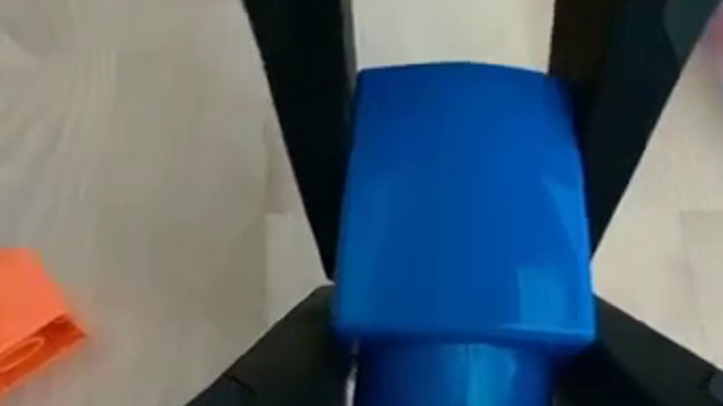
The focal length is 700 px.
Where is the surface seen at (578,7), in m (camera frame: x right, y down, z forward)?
(0.031, -0.028, 0.098)

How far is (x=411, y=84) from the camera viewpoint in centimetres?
9.4

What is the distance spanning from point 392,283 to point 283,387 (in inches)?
0.73

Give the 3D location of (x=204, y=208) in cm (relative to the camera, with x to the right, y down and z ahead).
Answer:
(-4.6, 0.2, 20.6)

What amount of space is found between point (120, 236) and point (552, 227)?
14.6 cm

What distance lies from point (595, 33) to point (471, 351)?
0.044 m

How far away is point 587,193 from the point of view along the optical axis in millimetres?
96

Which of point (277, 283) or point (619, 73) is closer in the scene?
point (619, 73)

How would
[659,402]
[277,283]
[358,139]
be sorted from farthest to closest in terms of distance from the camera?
1. [277,283]
2. [358,139]
3. [659,402]

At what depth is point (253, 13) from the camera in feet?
0.279

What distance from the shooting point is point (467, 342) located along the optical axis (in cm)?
8.1

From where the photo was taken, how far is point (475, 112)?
0.091m

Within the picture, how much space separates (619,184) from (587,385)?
0.029m

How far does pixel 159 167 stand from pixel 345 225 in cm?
13.4

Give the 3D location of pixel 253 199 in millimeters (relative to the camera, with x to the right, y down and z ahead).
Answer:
(-32, -1, 210)

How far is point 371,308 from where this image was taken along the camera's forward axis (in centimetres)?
8.2

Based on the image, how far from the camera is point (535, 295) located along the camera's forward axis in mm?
81

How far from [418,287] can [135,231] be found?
0.137 m

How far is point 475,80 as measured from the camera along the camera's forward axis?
9.3 centimetres

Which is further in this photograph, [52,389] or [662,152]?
[662,152]

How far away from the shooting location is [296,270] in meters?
0.204

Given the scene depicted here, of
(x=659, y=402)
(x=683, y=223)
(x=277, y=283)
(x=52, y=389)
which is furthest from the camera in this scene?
(x=683, y=223)
